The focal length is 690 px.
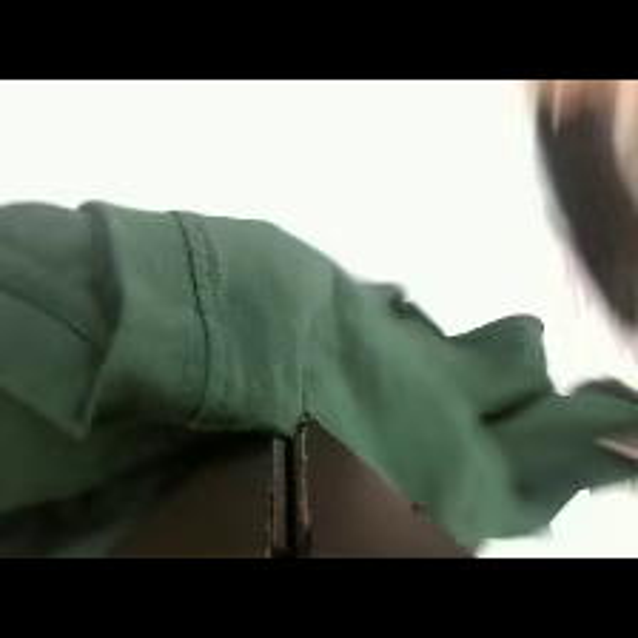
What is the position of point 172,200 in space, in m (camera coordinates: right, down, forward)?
(-0.106, -0.110, 0.581)

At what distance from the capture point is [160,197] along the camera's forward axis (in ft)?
1.885

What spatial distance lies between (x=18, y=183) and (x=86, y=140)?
7.1cm

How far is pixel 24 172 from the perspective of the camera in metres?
0.499

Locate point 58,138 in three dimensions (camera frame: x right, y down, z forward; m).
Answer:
(-0.182, -0.146, 0.521)

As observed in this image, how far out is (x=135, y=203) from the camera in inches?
22.06

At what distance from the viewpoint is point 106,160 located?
548 millimetres

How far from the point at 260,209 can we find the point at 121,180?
13.7 cm

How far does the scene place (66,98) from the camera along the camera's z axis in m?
0.530

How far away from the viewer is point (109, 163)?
1.804 ft

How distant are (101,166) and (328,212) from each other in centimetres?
23.0

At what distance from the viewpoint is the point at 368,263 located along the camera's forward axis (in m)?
0.685

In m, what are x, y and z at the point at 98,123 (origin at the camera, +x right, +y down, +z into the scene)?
(-0.159, -0.165, 0.547)

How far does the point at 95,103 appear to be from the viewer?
0.548 meters

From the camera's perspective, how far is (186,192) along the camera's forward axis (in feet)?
1.944
